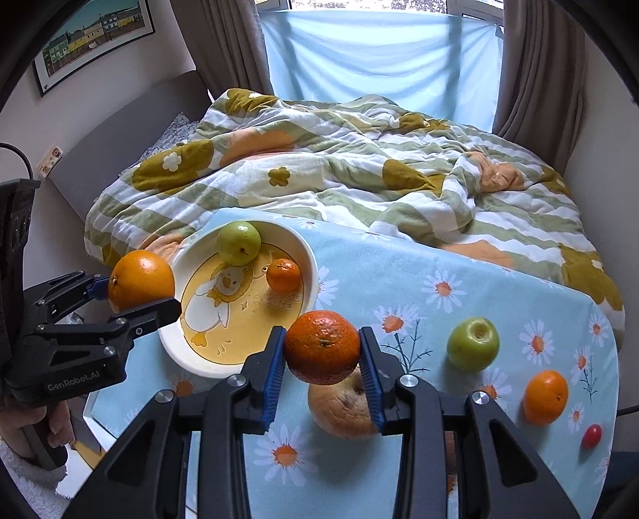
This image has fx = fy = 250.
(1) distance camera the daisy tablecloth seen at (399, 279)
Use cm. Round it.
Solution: 27
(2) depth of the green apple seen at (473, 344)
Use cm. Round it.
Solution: 18
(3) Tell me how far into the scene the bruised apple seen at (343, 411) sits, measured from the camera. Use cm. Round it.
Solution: 15
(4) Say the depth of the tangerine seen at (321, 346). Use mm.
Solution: 99
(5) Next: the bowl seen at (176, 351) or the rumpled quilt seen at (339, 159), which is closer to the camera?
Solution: bowl
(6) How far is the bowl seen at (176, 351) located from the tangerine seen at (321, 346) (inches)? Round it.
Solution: 8
